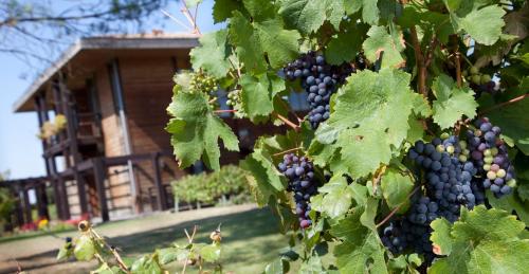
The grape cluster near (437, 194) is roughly 0.4 feet across.
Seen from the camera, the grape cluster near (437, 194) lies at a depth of 4.7 feet.
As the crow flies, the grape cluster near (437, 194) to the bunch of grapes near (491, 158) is 0.3 feet.
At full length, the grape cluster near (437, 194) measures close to 0.7 feet.
